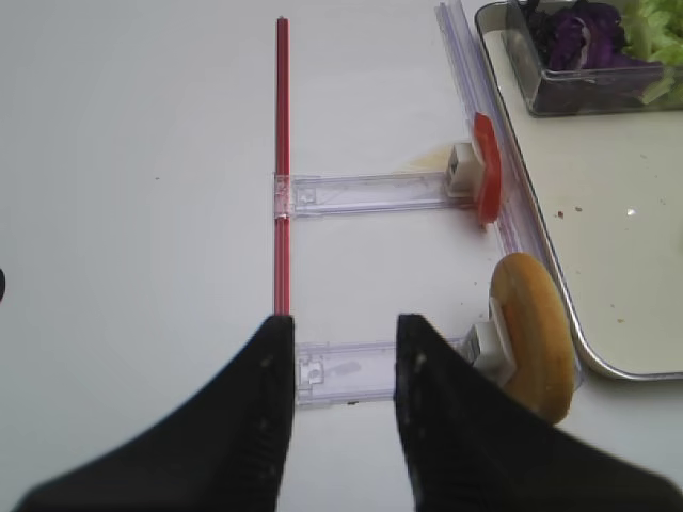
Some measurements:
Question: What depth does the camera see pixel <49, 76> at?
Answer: 0.493 metres

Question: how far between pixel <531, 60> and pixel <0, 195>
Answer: 0.447 metres

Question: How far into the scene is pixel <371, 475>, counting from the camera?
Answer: 0.301 metres

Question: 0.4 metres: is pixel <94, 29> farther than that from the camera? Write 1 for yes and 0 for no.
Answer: 1

